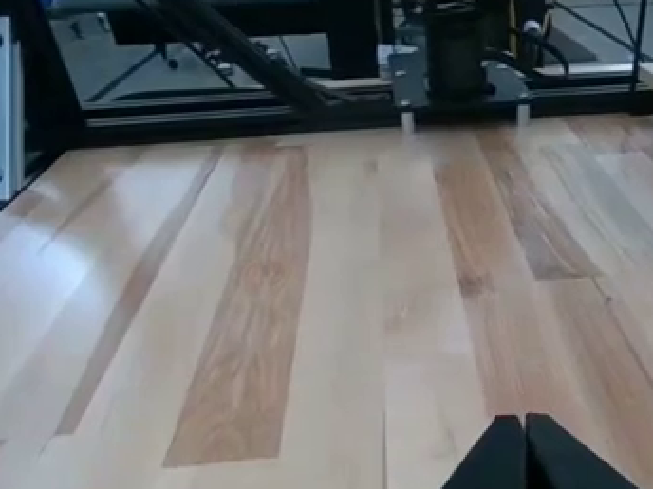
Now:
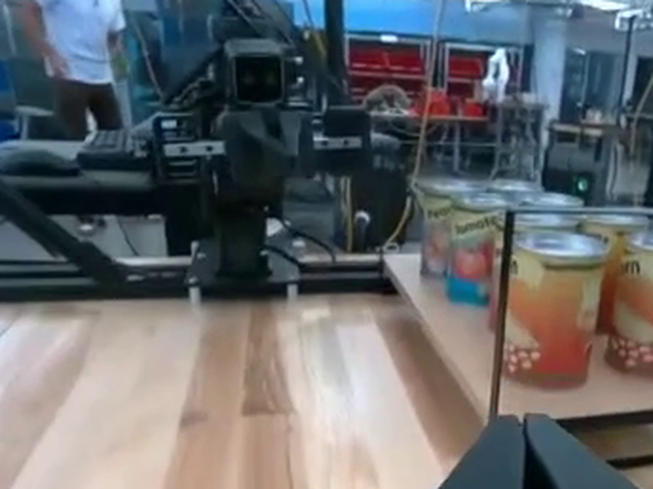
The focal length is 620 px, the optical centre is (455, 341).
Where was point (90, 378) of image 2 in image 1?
[326, 230]
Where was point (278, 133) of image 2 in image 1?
out of view
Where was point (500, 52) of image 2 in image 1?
out of view
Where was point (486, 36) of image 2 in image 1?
out of view
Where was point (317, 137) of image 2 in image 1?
out of view
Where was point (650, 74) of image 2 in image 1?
out of view
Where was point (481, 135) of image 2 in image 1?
out of view
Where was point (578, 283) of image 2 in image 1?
out of view
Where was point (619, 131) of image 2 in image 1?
out of view
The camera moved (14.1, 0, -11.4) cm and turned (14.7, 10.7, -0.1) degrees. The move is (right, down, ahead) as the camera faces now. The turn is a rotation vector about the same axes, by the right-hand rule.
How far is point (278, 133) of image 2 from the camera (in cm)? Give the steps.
In image 1: out of view, so can't triangulate
Depth ≈ 53.2 cm
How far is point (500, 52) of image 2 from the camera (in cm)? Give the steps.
In image 1: out of view, so can't triangulate
Depth ≈ 381.3 cm
